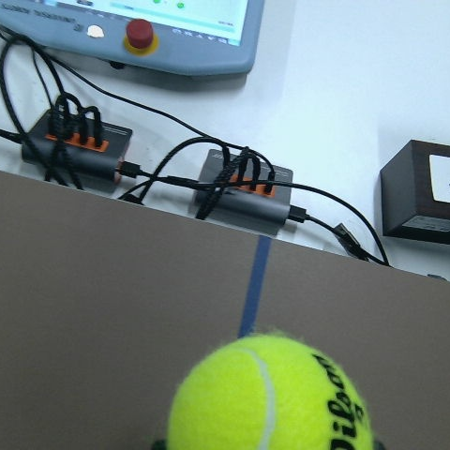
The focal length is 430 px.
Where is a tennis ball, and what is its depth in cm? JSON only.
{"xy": [265, 393], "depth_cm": 12.6}
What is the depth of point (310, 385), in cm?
13.1
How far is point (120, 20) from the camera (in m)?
0.483
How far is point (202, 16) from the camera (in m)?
0.497
